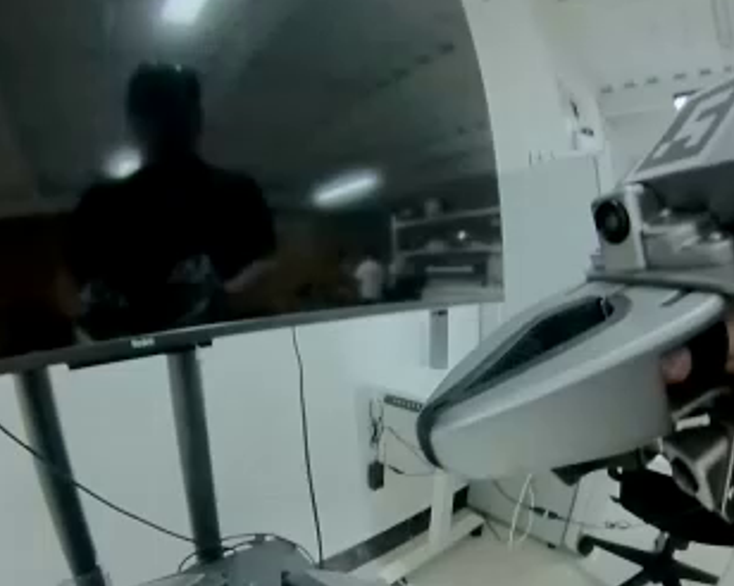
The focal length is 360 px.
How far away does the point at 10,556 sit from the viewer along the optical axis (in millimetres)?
421

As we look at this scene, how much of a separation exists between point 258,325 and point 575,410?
319 mm

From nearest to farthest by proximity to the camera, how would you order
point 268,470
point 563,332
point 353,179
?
1. point 563,332
2. point 353,179
3. point 268,470

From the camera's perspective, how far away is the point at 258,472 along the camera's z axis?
90.9cm

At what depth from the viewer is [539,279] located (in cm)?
155.3

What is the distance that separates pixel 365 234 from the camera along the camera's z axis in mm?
473

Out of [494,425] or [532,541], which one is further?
[532,541]

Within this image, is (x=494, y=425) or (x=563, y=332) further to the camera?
(x=563, y=332)

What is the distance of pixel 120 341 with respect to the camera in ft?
0.891

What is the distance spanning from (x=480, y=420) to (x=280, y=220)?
335 mm

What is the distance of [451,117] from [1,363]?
27.00 inches

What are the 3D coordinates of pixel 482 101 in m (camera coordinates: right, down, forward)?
(0.220, -0.353, 0.677)

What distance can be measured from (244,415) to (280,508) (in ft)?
1.127

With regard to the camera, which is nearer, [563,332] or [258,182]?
[563,332]

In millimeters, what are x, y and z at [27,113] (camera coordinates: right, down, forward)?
(-278, -186, 229)

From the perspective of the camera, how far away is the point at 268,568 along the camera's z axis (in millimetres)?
426

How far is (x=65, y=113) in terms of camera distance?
253mm

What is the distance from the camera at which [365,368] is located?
1.208 meters

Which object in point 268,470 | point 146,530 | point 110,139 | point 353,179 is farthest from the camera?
point 268,470

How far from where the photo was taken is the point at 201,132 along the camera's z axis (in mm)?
340

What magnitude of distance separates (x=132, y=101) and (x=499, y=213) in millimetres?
597

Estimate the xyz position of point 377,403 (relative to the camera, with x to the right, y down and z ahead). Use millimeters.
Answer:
(47, 371, 1206)

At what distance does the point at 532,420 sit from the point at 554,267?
1.601 metres
